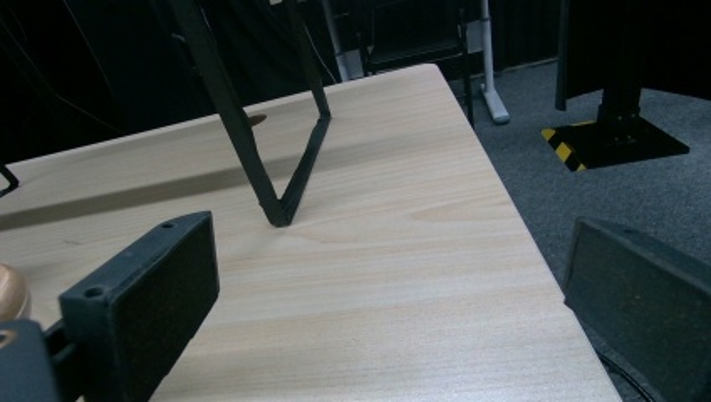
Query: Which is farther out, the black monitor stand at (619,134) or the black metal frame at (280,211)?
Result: black monitor stand
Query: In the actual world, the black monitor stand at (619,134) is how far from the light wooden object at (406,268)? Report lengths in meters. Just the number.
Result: 1.390
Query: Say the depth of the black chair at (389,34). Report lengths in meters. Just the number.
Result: 1.722
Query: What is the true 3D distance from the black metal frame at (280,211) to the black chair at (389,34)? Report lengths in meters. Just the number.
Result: 1.700
